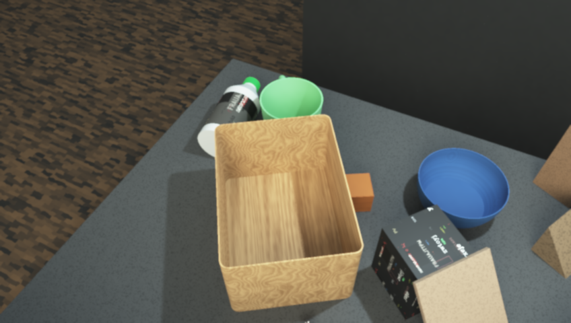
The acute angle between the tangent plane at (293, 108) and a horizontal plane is 85°.
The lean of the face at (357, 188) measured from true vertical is 90°.
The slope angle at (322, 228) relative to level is 0°.
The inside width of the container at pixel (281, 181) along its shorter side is 16.1 cm.
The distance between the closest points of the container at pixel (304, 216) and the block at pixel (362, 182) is 1.2 cm.
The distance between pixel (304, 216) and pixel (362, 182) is 10.0 cm.
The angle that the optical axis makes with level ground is 51°.
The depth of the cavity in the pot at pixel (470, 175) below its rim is 5.3 cm.
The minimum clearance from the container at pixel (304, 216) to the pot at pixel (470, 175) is 12.0 cm.
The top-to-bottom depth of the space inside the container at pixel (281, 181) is 12.4 cm.
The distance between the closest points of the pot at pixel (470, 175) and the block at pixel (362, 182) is 6.6 cm.
